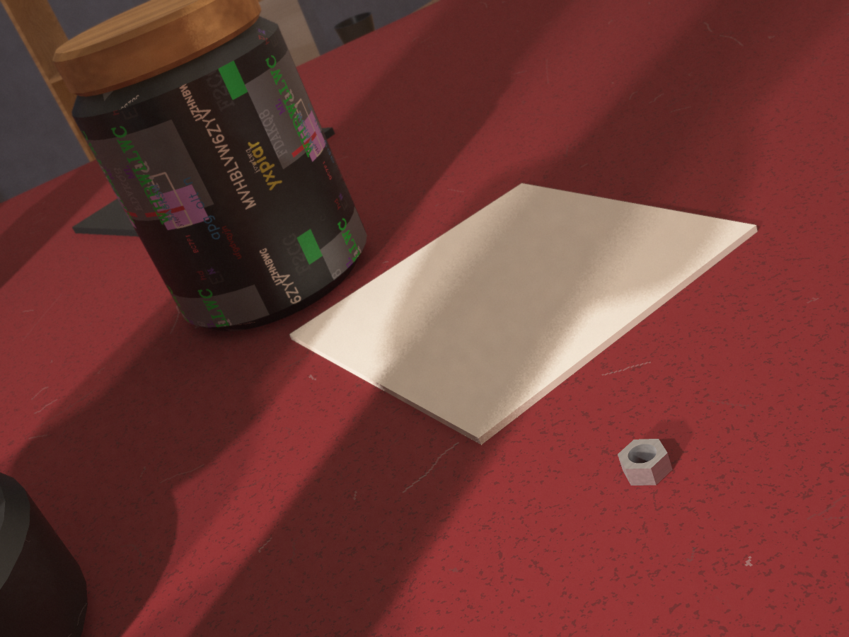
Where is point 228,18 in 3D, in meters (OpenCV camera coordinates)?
(-0.062, -0.095, 0.307)

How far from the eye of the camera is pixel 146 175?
31.6cm

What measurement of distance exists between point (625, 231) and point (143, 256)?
0.251 meters

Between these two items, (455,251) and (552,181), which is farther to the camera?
(552,181)

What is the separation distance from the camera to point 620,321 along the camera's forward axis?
263 millimetres

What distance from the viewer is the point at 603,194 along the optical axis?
340 mm

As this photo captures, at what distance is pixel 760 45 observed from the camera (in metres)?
0.411

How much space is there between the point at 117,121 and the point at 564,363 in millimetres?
162

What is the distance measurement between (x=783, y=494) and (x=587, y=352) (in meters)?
0.074

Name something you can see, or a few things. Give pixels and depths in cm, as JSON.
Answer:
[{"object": "nut", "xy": [648, 455], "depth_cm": 21.4}, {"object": "tile", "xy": [515, 301], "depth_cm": 29.3}]

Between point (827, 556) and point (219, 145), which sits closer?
point (827, 556)

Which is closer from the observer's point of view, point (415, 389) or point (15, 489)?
point (15, 489)

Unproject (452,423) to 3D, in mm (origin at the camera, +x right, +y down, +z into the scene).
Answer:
(7, 27, 250)

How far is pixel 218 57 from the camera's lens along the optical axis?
1.002 feet

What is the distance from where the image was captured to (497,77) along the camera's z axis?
0.507 m

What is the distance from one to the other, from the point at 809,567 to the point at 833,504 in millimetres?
17

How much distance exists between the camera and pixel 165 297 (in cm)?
40.5

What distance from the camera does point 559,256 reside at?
1.009 feet
